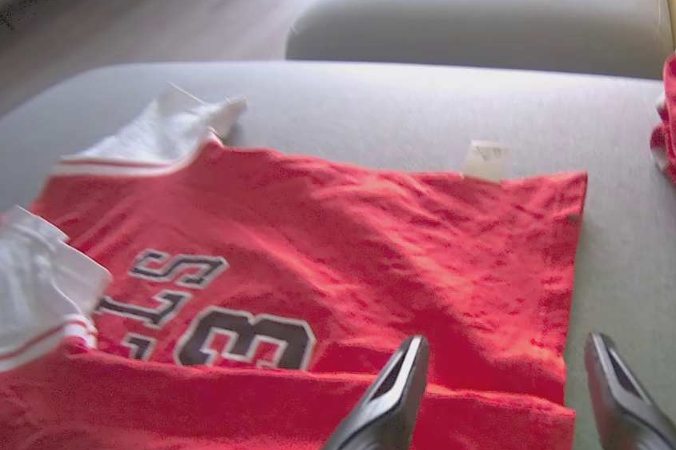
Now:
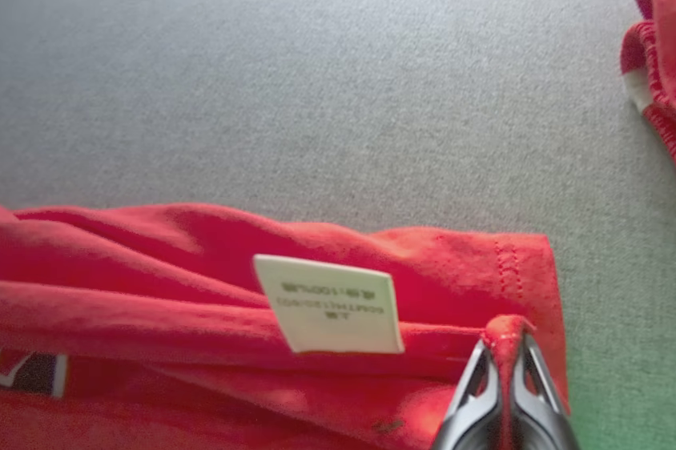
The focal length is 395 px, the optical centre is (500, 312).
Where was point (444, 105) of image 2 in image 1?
[550, 162]
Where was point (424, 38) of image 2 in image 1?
[534, 126]
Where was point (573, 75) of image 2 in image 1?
[623, 149]
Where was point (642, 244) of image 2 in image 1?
[664, 231]
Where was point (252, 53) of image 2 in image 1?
[429, 129]
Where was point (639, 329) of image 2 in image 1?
[663, 268]
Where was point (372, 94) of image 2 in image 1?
[507, 155]
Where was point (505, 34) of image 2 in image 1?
[582, 126]
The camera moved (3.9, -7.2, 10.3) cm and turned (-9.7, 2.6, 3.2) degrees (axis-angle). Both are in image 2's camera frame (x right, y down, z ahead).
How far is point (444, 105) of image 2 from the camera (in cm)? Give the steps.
Match in image 1: (550, 162)
Lens distortion: small
With the camera's turn undone = (550, 162) rotated by (9.7, -2.6, -3.2) degrees = (524, 78)
Parallax in x = 524 - 444 = 80 px
Pixels from centre = 524 - 500 = 24 px
Depth = (focal length * move right - pixels from centre * move ahead) / parallax = (395 * 3.9 - 24 * 10.3) / 80 = (1540.5 - 247.2) / 80 = 1293.3 / 80 = 16.2 cm
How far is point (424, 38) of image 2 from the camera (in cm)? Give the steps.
Match in image 1: (534, 126)
Lens distortion: small
With the camera's turn undone = (534, 126) rotated by (9.7, -2.6, -3.2) degrees = (505, 36)
Parallax in x = 505 - 424 = 81 px
Pixels from centre = 505 - 500 = 5 px
Depth = (focal length * move right - pixels from centre * move ahead) / parallax = (395 * 3.9 - 5 * 10.3) / 81 = (1540.5 - 51.5) / 81 = 1489 / 81 = 18.4 cm
